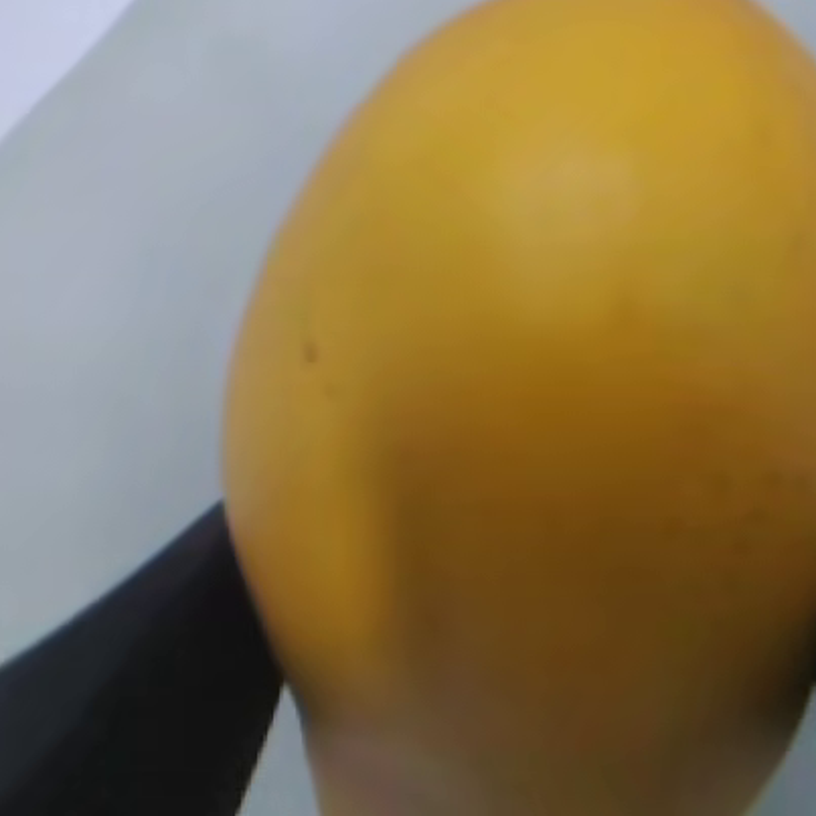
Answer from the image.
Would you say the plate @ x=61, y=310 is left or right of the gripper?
That's left.
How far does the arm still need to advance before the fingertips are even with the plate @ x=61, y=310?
Roughly 5.8cm ahead of the tips.
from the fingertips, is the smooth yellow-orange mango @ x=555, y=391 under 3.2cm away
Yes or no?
No.
